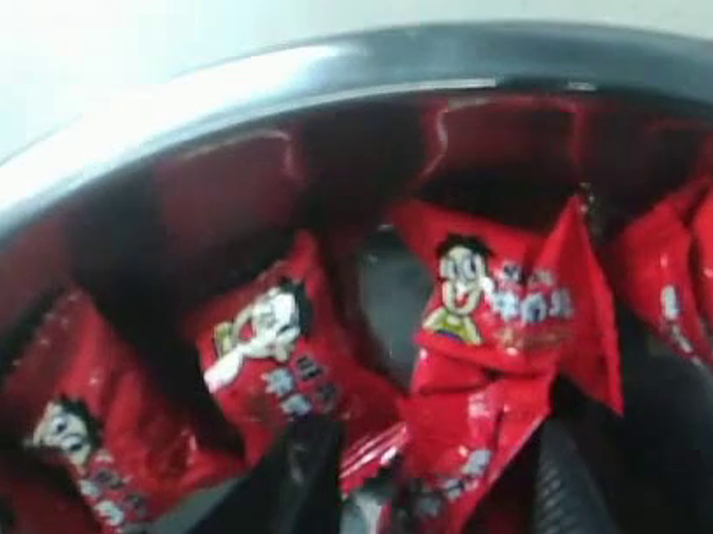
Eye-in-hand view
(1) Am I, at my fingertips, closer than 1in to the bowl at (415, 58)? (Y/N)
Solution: N
